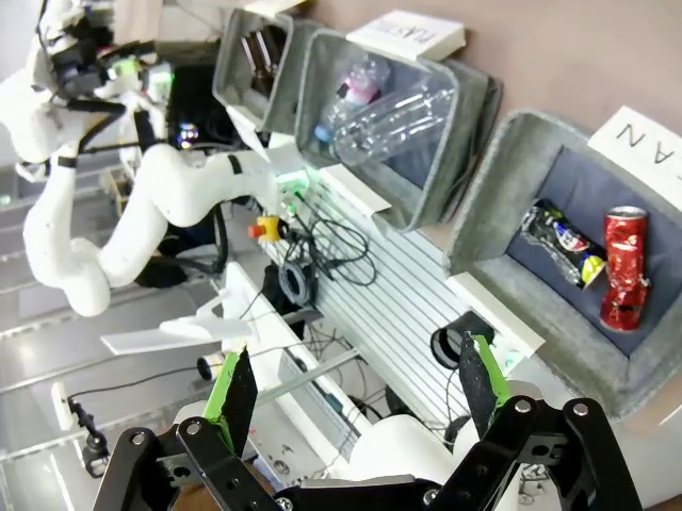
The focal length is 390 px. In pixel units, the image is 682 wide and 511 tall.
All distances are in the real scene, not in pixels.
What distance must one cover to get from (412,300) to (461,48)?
1.740 ft

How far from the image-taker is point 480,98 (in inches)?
16.07

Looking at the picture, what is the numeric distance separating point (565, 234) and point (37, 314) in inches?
146.17

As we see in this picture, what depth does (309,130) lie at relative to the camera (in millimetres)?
630

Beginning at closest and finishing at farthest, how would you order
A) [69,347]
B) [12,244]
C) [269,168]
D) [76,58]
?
[76,58] → [269,168] → [69,347] → [12,244]

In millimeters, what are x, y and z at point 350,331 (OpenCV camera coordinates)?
(25, 183, 1023)

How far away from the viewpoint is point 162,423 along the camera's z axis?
240.8 centimetres

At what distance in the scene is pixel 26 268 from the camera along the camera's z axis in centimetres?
292.4

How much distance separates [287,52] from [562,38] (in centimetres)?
42.8

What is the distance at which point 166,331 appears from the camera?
3.443ft

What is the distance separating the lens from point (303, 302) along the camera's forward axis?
108.2 centimetres

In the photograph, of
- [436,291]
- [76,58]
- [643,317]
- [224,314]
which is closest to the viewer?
[643,317]

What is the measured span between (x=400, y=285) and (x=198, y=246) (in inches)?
77.33

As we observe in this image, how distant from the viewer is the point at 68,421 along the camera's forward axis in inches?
17.10

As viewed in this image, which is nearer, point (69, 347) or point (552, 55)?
point (552, 55)

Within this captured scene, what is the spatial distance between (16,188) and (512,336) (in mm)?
4968

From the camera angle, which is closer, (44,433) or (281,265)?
(281,265)

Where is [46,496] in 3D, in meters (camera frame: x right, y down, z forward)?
(-1.867, 1.486, 1.610)

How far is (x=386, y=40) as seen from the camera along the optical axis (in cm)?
43.4

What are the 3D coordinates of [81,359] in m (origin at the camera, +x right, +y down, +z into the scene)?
(-2.074, 0.774, 2.570)

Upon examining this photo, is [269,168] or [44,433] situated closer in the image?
[269,168]

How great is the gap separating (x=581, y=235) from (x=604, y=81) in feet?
0.590

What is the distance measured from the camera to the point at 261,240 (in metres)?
1.227
